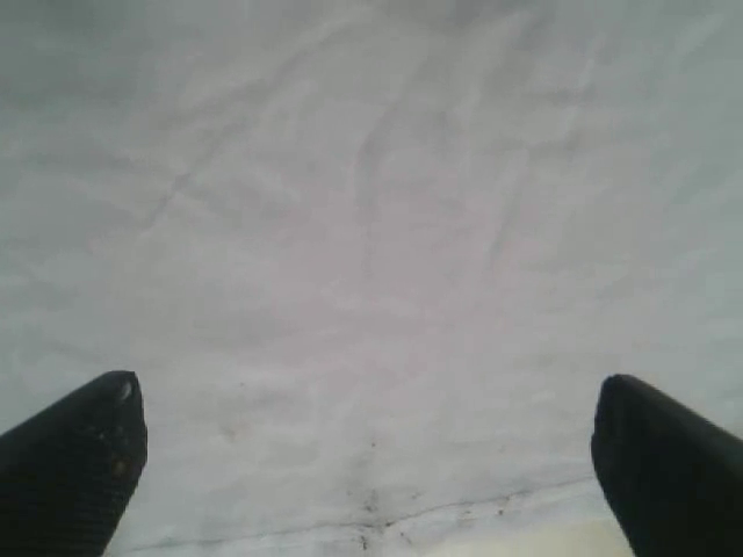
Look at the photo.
How far in the gripper's pointing direction does the hem located at 383,511 lie beyond the fingertips (centimeters)? Leave out the unit.
6.3
For the hem located at 383,511, what's the left/right correction for the gripper (centimeters)? Leave out the unit. Count right as positive.
0.4
How much higher or lower than the tool line is the hem located at 383,511, as seen by the wrist camera (centimeters)? Leave out the unit. Count down as positive.
8.6
